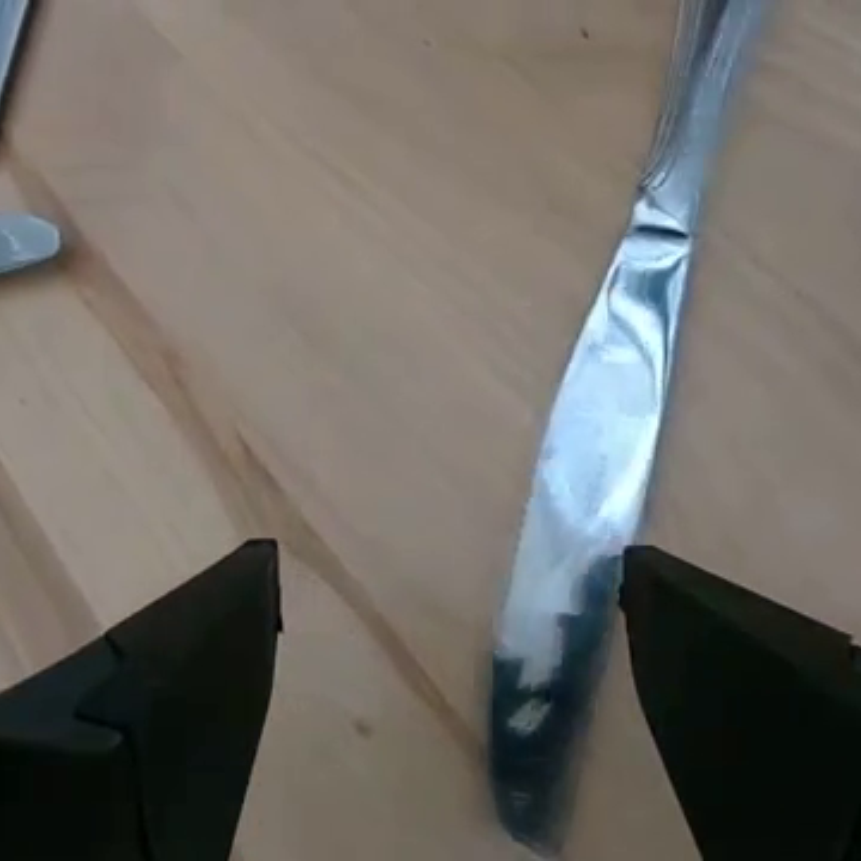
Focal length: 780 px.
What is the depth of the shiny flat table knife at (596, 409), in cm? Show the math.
True span ≈ 1.8 cm
Edge pixels: (556, 400), (658, 425)
Span in the image = √((658 − 556)² + (425 − 400)²) = 105 px
Distance = focal length × true span / span in the image = 780 × 1.8 / 105 = 13.4 cm
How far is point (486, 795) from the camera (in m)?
0.13
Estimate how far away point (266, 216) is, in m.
0.17
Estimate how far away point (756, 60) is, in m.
0.15
